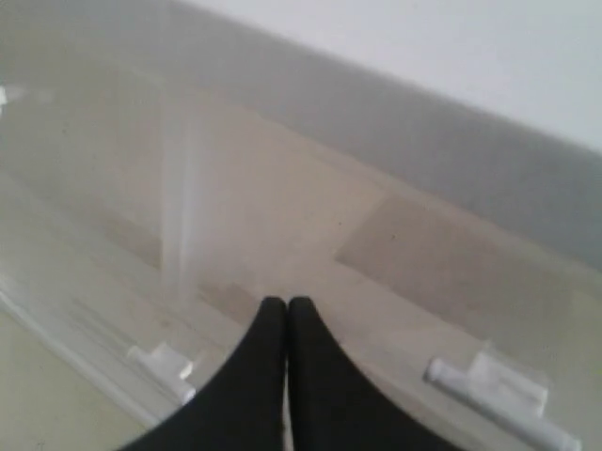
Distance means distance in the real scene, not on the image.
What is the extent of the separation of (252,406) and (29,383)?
0.241 m

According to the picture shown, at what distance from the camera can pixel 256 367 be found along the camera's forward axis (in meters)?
0.082

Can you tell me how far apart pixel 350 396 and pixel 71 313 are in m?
0.265

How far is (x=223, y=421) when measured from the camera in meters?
0.065

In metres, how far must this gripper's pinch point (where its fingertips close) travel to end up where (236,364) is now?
0.038

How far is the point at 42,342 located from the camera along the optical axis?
0.273 metres

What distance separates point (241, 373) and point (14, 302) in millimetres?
263

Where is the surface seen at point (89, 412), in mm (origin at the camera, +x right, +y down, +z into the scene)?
(-111, 110, 249)

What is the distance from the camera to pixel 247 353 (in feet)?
0.286

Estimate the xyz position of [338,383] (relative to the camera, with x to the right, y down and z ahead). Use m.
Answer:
(0.006, 0.030, 0.078)

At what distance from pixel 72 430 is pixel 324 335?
20.9 centimetres

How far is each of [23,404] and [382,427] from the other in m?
0.250

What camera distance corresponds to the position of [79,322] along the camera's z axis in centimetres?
28.7

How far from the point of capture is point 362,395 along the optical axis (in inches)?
2.95

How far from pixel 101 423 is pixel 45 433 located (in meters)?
0.026

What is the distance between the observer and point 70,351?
0.273 m

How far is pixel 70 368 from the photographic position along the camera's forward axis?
266mm

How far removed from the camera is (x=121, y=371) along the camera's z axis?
0.885 ft

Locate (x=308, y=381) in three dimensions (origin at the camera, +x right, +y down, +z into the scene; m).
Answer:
(0.002, 0.030, 0.079)
